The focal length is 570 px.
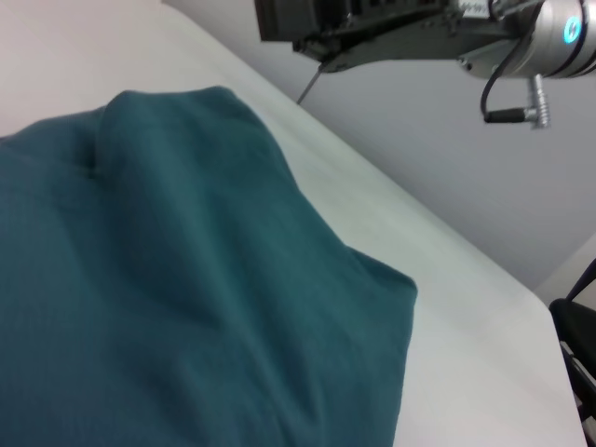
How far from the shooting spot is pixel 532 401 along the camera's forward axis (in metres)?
0.428

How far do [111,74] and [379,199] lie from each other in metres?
0.295

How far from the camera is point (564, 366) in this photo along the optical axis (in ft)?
1.748

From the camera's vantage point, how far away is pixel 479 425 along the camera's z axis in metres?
0.355

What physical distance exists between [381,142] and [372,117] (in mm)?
33

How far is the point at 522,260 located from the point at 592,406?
3.791 ft

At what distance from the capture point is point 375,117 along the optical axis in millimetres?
724

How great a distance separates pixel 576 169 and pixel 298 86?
1.159 feet

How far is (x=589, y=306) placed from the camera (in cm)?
193.5

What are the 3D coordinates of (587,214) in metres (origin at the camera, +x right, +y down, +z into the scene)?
(0.351, -0.015, 0.681)

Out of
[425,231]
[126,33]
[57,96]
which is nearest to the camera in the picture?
[57,96]

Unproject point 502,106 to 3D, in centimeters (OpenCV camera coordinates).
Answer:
(25.0, -14.3, 67.8)

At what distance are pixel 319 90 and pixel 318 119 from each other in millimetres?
37

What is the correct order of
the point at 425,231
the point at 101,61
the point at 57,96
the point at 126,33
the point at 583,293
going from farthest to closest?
the point at 583,293, the point at 425,231, the point at 126,33, the point at 101,61, the point at 57,96

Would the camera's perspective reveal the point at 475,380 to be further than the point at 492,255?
No

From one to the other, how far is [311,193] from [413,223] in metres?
0.159

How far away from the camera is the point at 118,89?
0.425m

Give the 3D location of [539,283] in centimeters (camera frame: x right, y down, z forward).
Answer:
(31.1, 7.1, 71.8)

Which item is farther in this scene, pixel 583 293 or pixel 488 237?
pixel 583 293

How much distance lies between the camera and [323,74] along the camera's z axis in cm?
74.0

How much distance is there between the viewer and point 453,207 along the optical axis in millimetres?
727

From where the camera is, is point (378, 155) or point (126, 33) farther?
point (378, 155)

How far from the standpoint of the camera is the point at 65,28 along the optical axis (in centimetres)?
45.6
